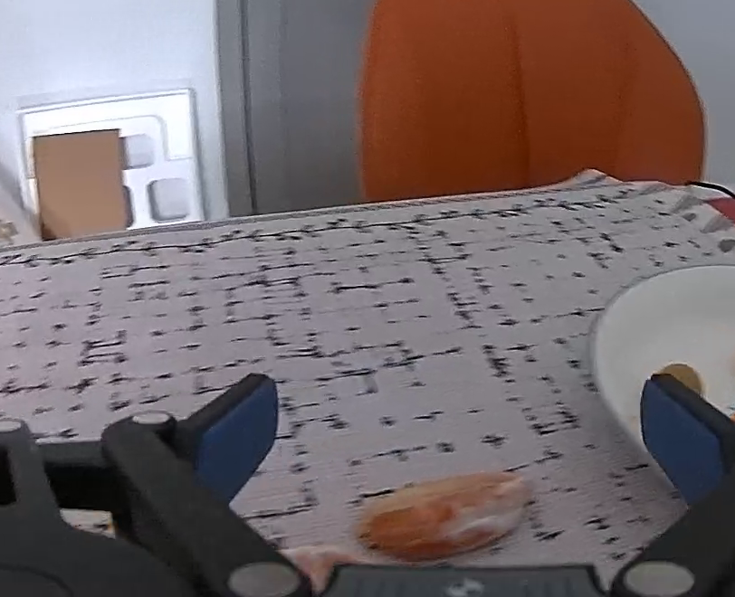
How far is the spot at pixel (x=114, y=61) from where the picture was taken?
1477 mm
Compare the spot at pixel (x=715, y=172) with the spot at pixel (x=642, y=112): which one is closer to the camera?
The spot at pixel (x=642, y=112)
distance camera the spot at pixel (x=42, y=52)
1420 mm
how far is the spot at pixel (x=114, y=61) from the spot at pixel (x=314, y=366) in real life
1409 mm
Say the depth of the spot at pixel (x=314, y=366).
344 mm
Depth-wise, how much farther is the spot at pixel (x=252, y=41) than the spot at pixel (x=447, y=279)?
1100 mm
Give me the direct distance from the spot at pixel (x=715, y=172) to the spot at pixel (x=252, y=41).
1081 mm
